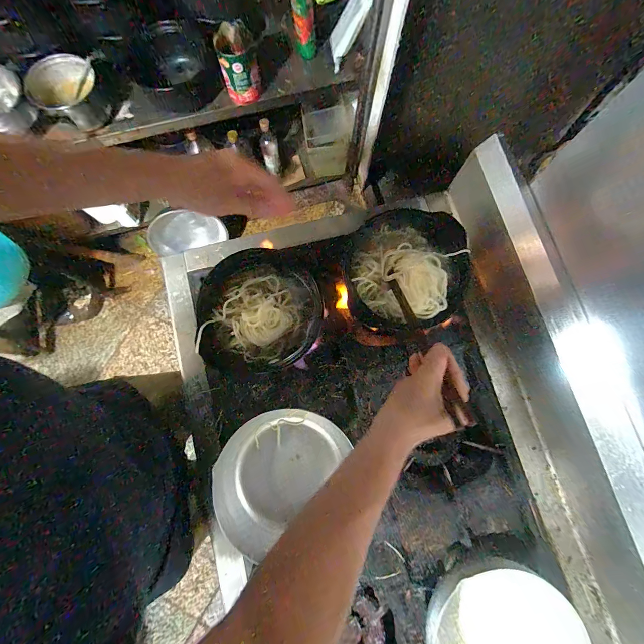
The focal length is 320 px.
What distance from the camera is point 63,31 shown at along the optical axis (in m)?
0.769

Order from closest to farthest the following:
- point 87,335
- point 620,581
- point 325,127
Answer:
point 620,581 < point 325,127 < point 87,335

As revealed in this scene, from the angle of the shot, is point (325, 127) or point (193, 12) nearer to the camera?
point (193, 12)

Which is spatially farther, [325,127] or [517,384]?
[325,127]

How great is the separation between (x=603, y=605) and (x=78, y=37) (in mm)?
1653

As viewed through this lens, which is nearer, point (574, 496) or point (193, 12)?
point (574, 496)

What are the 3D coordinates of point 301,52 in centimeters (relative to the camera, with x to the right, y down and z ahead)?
(-6.0, -79.5, 93.3)

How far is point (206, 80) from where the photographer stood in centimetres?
88.3

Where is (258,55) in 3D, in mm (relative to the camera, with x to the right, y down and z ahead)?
(-188, -782, 929)

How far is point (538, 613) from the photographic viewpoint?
0.562 m

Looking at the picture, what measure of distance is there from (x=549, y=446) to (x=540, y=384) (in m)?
0.117

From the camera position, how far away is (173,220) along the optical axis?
1329mm

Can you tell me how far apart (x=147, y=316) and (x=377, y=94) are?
1266 mm

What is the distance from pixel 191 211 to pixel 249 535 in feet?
3.882

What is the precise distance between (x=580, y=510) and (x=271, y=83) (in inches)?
52.83

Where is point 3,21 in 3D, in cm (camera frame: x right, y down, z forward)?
(-73.6, -69.4, 73.0)

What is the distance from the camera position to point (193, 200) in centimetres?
124.8

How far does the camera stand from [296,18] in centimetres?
85.4

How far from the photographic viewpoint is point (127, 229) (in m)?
1.335

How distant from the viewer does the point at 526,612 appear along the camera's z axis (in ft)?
1.872

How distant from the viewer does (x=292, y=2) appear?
81.9cm

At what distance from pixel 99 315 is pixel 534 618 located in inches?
66.94

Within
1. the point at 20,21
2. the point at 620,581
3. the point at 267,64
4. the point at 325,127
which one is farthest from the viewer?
the point at 325,127
